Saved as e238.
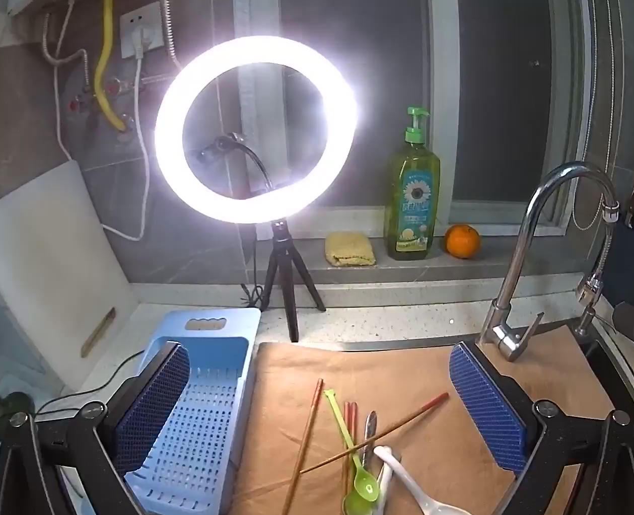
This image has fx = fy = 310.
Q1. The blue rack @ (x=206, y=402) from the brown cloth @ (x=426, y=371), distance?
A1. 33.4cm

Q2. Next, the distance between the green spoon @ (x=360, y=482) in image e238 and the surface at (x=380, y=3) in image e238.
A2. 75.9cm

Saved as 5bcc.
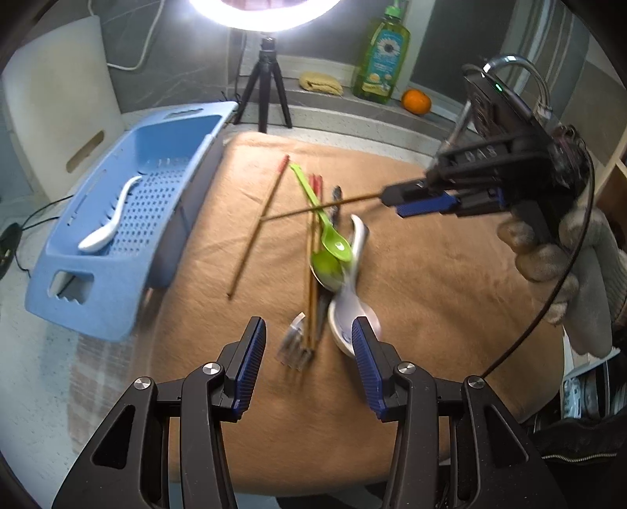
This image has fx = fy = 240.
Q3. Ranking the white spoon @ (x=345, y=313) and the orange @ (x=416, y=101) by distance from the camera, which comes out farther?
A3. the orange

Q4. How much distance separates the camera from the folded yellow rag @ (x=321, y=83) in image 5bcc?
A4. 40.1cm

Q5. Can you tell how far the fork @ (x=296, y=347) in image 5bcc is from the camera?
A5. 17.9cm

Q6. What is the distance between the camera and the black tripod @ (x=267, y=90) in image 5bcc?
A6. 34.8cm

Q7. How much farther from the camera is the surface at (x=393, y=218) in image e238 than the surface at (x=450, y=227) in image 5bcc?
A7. 25.6cm

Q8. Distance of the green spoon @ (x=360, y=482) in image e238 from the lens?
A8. 27.1cm

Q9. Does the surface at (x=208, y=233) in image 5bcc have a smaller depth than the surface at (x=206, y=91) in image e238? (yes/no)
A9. yes

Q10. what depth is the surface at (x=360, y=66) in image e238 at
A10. 51.3cm

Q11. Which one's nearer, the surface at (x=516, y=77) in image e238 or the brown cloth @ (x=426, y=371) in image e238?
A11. the brown cloth @ (x=426, y=371) in image e238

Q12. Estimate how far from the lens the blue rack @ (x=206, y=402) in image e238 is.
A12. 41.4cm

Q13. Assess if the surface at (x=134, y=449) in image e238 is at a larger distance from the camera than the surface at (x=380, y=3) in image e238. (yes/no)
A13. no

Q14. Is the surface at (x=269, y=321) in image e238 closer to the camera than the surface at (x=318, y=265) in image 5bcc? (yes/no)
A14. no

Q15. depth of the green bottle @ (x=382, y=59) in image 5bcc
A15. 34.9cm

